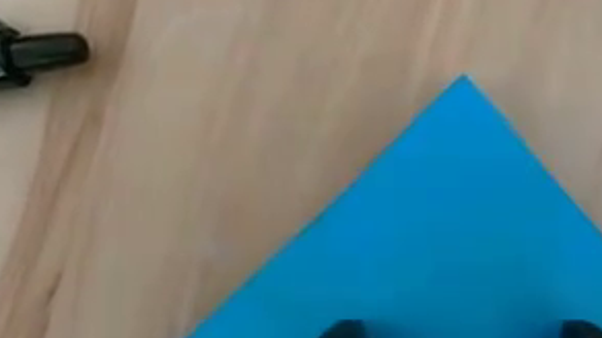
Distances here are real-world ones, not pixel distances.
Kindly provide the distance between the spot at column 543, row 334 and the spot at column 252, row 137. 5.4 cm
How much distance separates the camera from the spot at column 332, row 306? 10.2 cm
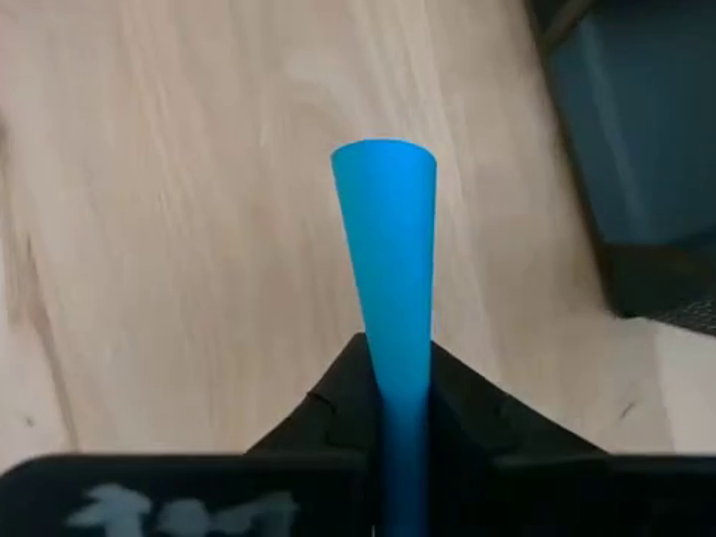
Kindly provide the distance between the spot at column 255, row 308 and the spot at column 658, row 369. 12.5 cm
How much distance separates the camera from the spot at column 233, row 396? 15.3 cm
